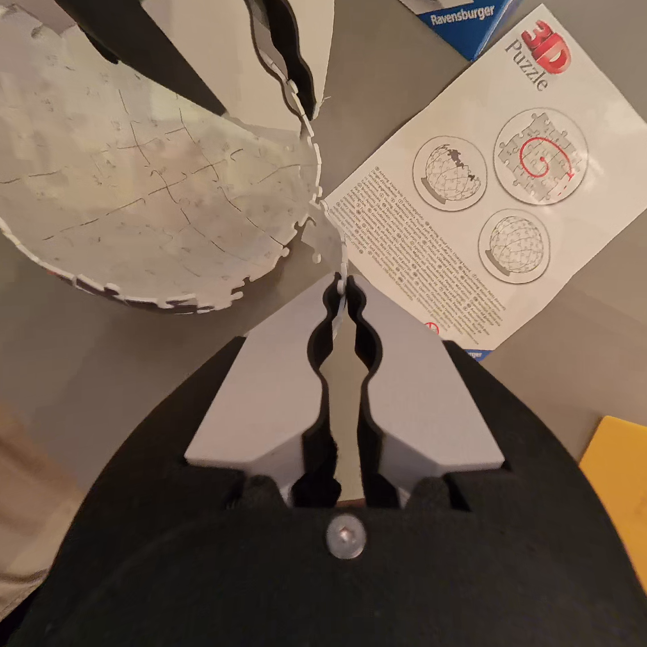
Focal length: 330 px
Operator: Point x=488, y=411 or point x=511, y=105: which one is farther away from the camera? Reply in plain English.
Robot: Point x=511, y=105 is the farther one.
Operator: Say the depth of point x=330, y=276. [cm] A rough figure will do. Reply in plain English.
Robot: Depth: 13 cm.
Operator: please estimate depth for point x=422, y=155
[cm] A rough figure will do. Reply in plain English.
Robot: Approximately 21 cm.
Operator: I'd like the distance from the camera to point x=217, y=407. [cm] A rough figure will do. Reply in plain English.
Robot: About 8 cm.
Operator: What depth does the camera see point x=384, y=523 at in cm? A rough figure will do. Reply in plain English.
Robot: About 5 cm from the camera.
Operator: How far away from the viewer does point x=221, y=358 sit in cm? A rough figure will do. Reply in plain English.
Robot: It's roughly 9 cm from the lens.
